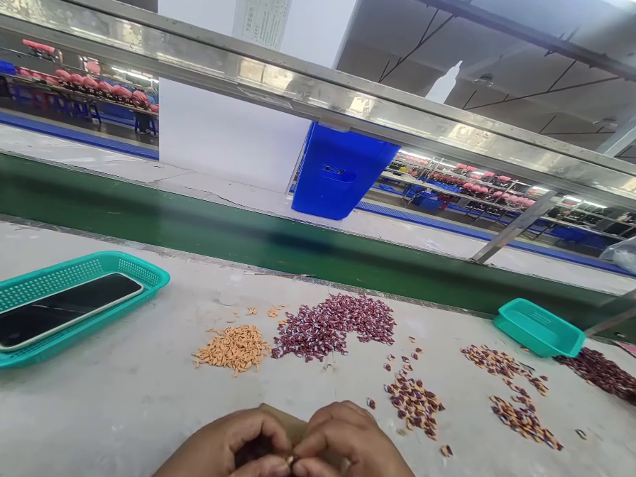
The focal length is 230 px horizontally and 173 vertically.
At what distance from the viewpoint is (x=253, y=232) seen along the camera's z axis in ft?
2.30

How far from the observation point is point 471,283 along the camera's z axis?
2.876 ft

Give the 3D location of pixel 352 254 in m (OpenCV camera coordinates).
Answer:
(0.118, 0.071, 0.787)

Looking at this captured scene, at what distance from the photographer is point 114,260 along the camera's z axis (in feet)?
1.27

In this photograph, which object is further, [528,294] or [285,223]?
[528,294]

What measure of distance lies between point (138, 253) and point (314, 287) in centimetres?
40.5

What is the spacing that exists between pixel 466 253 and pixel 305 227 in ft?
2.77

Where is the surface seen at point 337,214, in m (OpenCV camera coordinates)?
(0.086, -0.149, 1.051)

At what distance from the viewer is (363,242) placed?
2.979 feet

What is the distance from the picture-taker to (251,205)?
2.971ft

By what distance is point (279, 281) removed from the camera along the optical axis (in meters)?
0.52

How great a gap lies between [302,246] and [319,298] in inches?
10.13

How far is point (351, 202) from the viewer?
39.88 inches

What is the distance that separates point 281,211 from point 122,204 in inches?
21.27

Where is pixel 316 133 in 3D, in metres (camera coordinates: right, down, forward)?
(-0.005, -0.480, 0.772)

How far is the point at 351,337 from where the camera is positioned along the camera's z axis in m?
0.43

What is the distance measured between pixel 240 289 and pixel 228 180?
3.120 ft

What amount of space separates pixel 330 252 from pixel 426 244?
601 mm

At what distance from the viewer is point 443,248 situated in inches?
44.44
